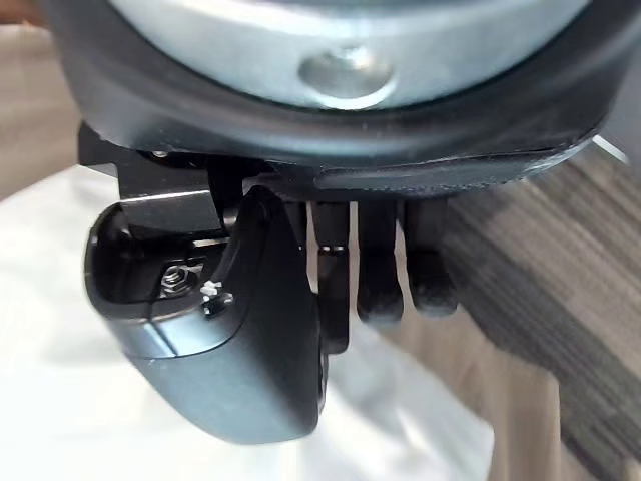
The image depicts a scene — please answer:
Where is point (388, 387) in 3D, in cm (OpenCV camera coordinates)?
(4.6, 10.6, 22.6)

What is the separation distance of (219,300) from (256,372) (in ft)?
0.058

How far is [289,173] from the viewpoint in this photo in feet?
0.234

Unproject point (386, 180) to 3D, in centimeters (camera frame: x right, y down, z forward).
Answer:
(1.3, -1.4, 6.7)

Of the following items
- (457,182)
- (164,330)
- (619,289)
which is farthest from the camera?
(619,289)

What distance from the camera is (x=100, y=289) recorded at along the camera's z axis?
0.163 ft

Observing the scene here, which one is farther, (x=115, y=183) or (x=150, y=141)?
(x=115, y=183)

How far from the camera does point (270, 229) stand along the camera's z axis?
0.205ft

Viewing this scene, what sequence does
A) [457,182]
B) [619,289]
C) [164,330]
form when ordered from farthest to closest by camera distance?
[619,289]
[457,182]
[164,330]

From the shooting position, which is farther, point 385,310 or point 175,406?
point 385,310

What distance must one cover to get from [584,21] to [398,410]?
0.768 ft

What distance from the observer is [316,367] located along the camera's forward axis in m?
0.080

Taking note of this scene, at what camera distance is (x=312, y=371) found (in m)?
0.076

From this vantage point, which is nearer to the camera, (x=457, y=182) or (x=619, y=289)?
(x=457, y=182)

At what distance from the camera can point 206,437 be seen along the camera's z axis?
6.04 inches

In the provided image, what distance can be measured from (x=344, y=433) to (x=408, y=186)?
17.6cm

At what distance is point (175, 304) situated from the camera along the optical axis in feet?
0.150

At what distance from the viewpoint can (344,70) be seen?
4.2 centimetres

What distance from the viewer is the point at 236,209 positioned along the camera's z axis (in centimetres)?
6.1

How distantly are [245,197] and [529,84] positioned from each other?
0.053 metres

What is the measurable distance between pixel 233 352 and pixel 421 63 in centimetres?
5.3

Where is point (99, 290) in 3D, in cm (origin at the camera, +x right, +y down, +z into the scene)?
(-3.7, 0.7, 4.9)

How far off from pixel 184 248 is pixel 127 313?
0.056ft
